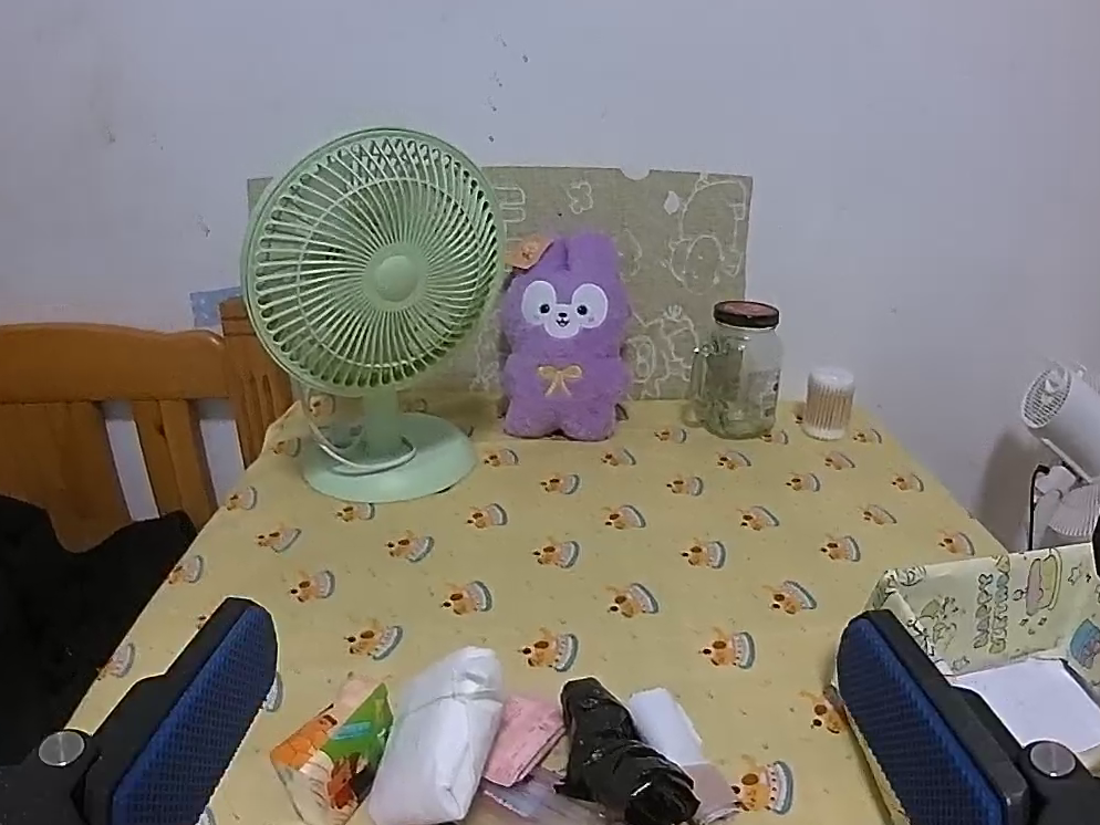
(1) Would the green fan be in the half of this photo touching the neighbouring image if the neighbour went on the right?
Solution: No.
(2) If the robot exchanged the positions of the purple plush and the green fan, would the green fan appear on the right or left of the purple plush?
Solution: Right.
